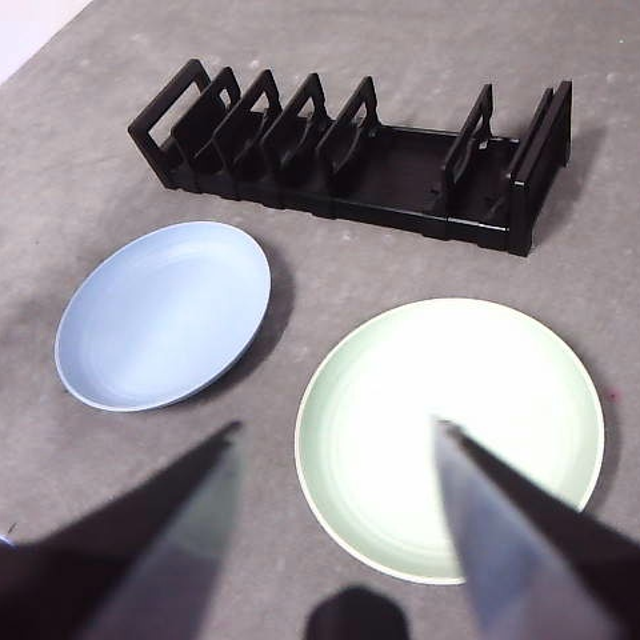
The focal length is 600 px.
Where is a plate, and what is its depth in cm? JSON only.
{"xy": [474, 363], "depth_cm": 44.3}
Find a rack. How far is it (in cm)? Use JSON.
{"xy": [474, 186], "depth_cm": 53.6}
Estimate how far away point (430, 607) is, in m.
0.359
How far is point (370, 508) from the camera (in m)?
0.400
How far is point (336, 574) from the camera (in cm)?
38.3
